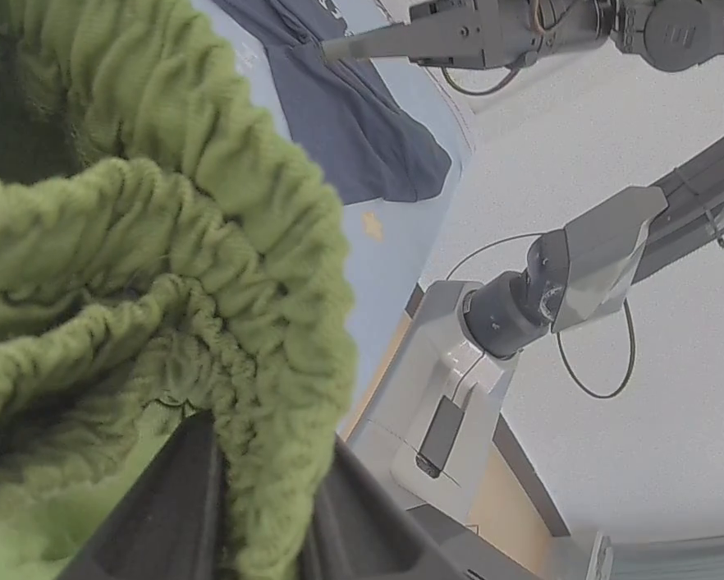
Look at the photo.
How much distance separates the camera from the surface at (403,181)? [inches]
21.4
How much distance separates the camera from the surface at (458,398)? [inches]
18.9
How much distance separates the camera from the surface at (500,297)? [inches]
18.8
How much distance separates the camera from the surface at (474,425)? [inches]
18.7
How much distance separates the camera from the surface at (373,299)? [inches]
18.3
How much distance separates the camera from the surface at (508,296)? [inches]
18.6
